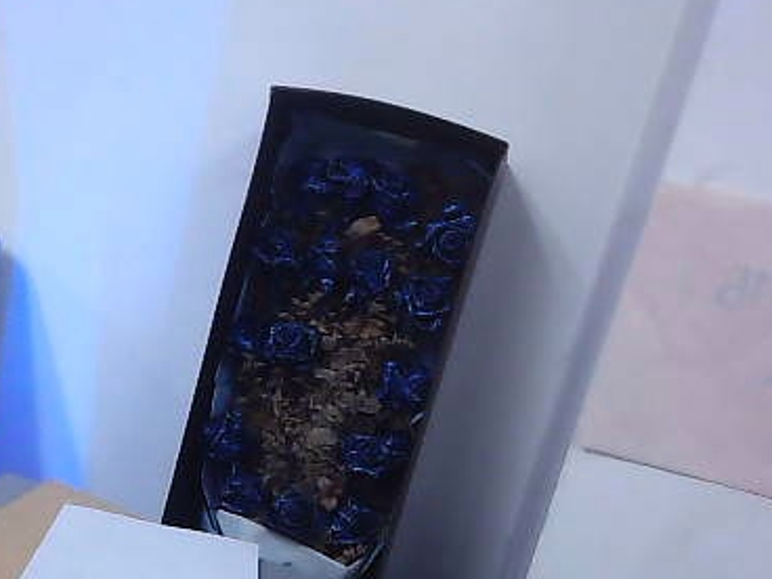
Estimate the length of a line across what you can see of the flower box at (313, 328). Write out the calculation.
Actual span ≈ 20.6 cm
Edges: (218, 301), (440, 364)
Span in the image = √((440 - 218)² + (364 - 301)²) = 231 px
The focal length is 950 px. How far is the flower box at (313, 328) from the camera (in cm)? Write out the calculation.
Depth = focal length · actual span / span in the image = 950 · 20.6 / 231 = 84.7 cm
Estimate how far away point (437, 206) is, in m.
0.841
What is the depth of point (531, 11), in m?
0.849
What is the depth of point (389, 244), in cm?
85.5
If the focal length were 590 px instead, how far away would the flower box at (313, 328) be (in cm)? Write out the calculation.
Depth = focal length · actual span / span in the image = 590 · 20.6 / 231 = 52.6 cm
